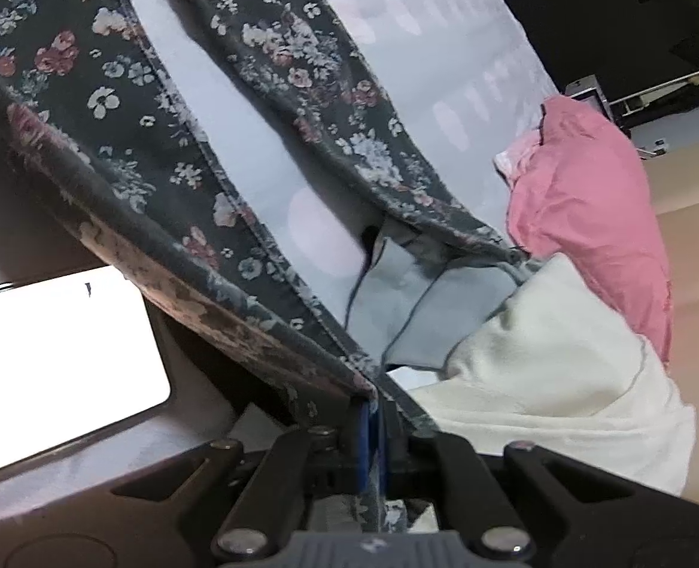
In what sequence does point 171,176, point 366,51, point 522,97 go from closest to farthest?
point 171,176 → point 366,51 → point 522,97

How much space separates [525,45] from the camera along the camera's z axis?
112.8 cm

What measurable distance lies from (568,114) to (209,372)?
95.0 centimetres

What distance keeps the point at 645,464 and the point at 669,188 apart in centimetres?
122.3

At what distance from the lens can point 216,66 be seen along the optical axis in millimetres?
268

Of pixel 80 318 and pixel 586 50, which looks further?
pixel 586 50

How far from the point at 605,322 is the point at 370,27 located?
1.260 feet

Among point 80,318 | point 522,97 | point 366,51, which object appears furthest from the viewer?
point 522,97

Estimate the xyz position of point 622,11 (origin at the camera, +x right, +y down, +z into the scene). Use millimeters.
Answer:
(1232, -1311, 1486)

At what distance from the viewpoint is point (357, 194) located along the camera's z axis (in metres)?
0.336

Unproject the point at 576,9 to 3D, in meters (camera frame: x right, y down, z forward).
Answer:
(1.031, -1.322, 1.598)

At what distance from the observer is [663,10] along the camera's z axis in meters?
1.373

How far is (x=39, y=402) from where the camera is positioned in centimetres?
14.8

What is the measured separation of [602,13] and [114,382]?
229.5 centimetres

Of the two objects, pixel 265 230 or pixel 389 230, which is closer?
pixel 265 230

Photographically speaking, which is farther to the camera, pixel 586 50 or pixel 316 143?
pixel 586 50

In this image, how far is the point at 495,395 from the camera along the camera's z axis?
24.1 centimetres

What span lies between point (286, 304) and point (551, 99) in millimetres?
1087

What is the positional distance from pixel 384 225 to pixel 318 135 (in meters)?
0.082

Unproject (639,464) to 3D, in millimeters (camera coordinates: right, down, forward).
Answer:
(195, 121, 234)

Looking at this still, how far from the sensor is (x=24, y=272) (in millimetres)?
156

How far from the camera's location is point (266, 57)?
0.297 meters

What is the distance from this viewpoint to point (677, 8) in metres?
1.327
